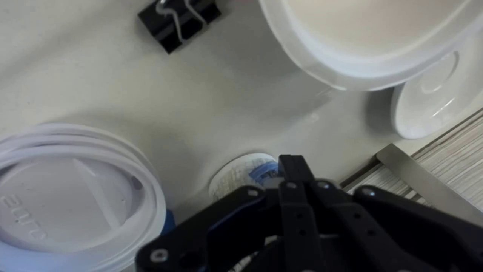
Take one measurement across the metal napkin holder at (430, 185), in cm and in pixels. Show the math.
Real size ≈ 2.2 cm
Edge pixels: (423, 198), (438, 178)
Apparent size = √((438 - 423)² + (198 - 178)²) = 25 px
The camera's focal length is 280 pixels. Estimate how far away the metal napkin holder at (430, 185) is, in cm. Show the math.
Distance from the camera = focal length · real size / apparent size = 280 · 2.2 / 25 = 24.6 cm
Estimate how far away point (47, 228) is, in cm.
14.6
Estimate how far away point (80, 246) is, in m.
0.16
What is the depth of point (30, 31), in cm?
11.1
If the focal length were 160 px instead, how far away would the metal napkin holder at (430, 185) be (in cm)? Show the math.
Distance from the camera = focal length · real size / apparent size = 160 · 2.2 / 25 = 14.1 cm
